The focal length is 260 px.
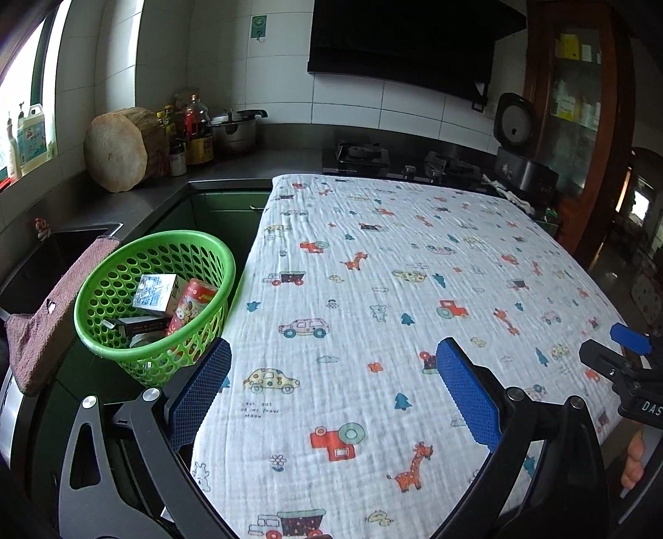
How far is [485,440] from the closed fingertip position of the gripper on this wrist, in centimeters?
9.0

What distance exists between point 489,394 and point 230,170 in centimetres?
92.0

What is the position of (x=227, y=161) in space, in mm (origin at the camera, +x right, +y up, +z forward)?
(-417, 414, 879)

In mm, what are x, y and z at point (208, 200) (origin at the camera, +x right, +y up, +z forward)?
(-414, 220, 751)

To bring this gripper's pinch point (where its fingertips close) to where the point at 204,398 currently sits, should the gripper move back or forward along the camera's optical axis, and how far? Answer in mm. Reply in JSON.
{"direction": "back", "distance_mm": 51}

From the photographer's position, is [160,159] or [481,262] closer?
[481,262]

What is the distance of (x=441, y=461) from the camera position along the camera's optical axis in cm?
15.8

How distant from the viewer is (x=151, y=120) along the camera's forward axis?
0.544 m

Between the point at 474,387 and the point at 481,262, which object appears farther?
the point at 481,262

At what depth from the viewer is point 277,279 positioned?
1.104 feet

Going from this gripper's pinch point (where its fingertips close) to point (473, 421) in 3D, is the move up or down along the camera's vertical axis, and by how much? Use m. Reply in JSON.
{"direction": "down", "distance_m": 0.021}

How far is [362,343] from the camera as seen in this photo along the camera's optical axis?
264 mm

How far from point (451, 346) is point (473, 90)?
4.601 ft

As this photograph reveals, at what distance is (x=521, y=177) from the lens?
83.1 centimetres

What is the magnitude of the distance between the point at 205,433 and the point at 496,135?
1.426 metres

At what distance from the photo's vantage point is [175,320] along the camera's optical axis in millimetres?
303

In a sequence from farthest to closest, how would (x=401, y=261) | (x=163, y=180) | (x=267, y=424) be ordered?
(x=163, y=180) > (x=401, y=261) > (x=267, y=424)

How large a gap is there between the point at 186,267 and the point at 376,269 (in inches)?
13.40

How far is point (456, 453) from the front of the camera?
6.36 inches

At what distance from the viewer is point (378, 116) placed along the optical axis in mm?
1080

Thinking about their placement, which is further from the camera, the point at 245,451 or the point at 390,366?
the point at 390,366

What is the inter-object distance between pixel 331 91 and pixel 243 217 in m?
0.749

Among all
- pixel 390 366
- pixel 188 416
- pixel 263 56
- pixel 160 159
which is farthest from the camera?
pixel 263 56

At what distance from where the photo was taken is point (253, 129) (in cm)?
96.8

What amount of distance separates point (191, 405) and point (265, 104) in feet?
4.221

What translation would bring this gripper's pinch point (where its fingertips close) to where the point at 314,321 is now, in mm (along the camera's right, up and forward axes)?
(-22, -25, 152)

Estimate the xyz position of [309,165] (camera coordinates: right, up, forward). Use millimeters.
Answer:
(-89, 365, 861)
